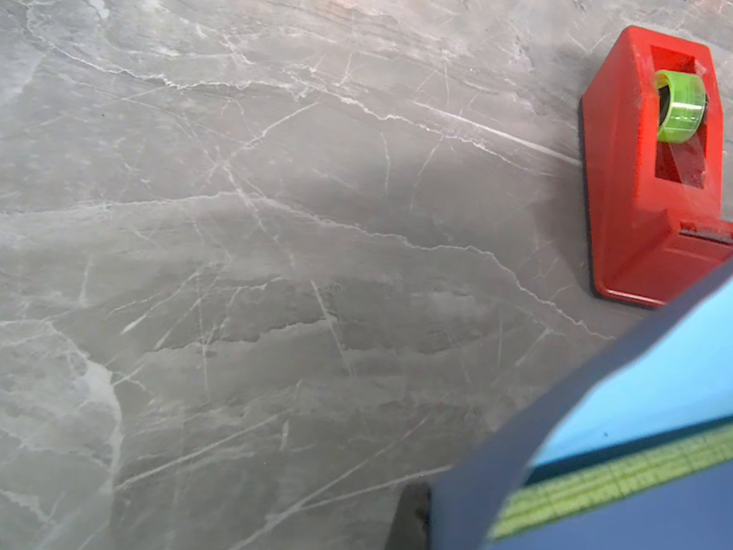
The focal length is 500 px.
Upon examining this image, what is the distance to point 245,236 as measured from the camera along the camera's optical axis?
0.917 ft

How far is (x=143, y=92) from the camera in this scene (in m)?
0.314

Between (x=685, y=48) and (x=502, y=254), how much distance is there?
0.555 ft

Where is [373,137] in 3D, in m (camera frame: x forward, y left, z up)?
(0.315, -0.005, 0.081)

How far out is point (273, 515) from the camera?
226 mm

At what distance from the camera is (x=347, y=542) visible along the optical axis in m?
0.224

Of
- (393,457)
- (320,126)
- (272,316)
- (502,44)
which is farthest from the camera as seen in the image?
(502,44)

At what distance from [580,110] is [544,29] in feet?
0.275

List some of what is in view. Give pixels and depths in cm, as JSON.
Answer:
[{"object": "thin yellow-green strip", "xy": [662, 464], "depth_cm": 11.7}]

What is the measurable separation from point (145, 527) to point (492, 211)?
219 millimetres

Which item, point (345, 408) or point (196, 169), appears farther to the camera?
point (196, 169)

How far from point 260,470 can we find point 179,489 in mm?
31

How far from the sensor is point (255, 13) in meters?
0.352

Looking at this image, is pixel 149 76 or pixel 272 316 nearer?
pixel 272 316

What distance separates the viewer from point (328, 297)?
0.268 metres

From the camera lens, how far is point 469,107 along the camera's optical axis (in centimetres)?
33.4

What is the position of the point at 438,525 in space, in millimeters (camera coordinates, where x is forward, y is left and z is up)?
(84, -12, -37)

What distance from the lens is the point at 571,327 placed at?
0.271 m
